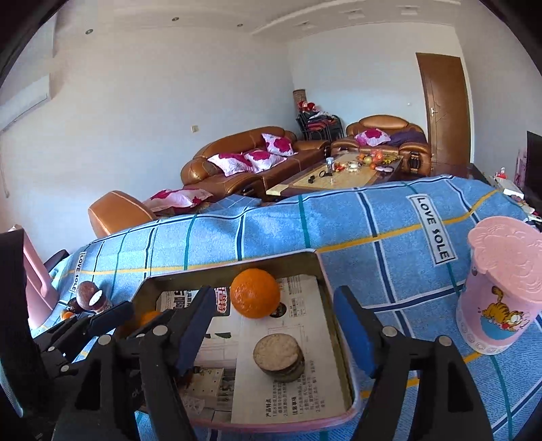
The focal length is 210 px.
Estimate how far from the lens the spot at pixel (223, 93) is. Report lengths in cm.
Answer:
250.8 cm
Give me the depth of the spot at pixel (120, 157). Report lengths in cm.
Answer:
169.7 cm
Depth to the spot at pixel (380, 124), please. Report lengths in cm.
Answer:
278.5 cm
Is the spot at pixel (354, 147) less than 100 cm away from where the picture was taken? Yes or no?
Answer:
no
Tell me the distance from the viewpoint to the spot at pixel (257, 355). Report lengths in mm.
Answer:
128 mm
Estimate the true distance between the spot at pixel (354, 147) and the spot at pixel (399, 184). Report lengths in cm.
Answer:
298.0 cm
